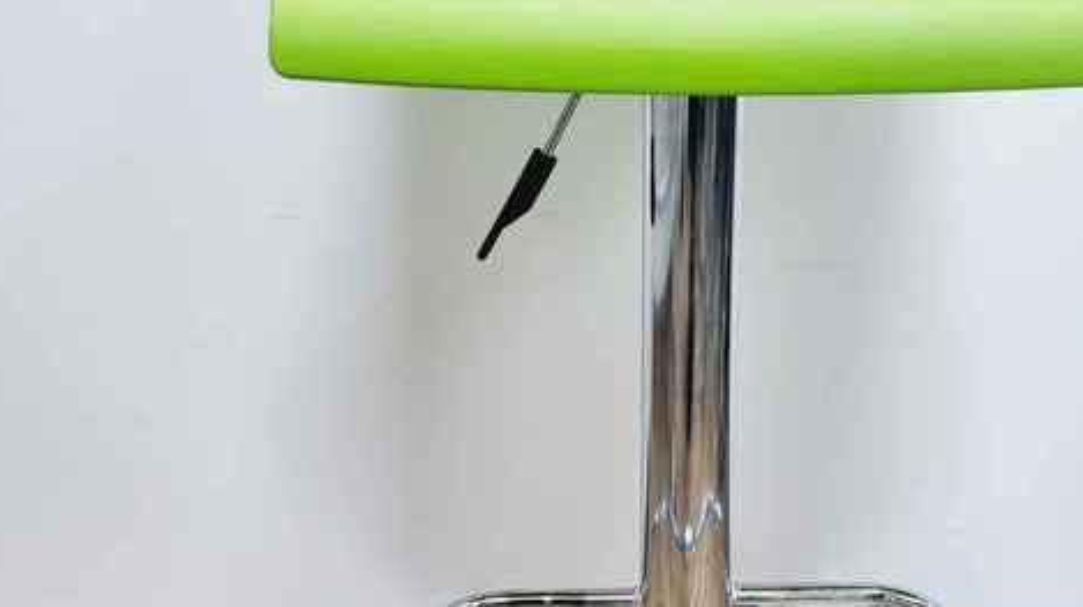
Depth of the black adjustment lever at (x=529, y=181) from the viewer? 44.0 inches.
